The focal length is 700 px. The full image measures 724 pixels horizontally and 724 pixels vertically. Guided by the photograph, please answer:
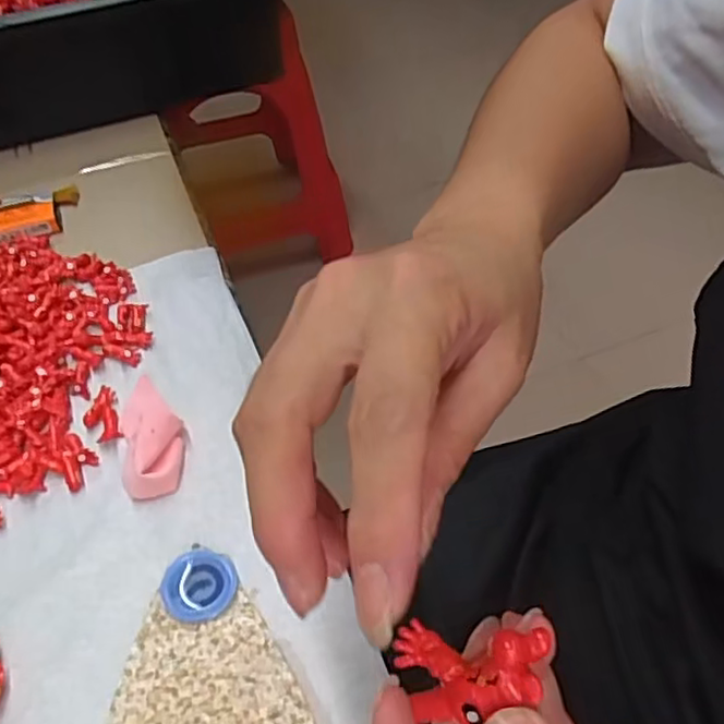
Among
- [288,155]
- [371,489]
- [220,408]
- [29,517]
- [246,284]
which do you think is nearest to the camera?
[371,489]

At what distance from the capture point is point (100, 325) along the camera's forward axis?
1.276 ft

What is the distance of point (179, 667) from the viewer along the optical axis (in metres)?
0.268

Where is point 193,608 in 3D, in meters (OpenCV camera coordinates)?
(-0.067, 0.098, 0.279)

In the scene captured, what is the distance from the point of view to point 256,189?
5.353 feet

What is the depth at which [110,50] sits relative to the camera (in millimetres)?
481

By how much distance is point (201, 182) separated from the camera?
151.2 cm

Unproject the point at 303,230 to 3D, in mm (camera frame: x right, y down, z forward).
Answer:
(-117, -263, 1409)

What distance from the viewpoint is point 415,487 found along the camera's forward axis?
142 millimetres

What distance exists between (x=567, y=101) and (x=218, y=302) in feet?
0.695

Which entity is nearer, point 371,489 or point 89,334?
point 371,489

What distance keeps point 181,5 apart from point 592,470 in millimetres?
394

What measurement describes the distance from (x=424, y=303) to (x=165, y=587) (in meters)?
0.188

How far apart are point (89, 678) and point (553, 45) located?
34.3cm

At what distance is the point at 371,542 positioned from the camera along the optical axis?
141mm

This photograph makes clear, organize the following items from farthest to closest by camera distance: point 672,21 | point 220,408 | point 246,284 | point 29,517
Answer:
1. point 246,284
2. point 220,408
3. point 29,517
4. point 672,21

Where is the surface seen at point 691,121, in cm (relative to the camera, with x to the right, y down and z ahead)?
(14.0, -10.2, 29.9)

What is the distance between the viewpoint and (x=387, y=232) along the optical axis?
1.711 m

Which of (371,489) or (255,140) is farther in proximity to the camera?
(255,140)

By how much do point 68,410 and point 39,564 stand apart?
3.26 inches

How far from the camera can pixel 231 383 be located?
0.364 meters

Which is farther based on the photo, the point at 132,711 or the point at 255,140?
the point at 255,140

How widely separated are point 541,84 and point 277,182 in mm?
1421
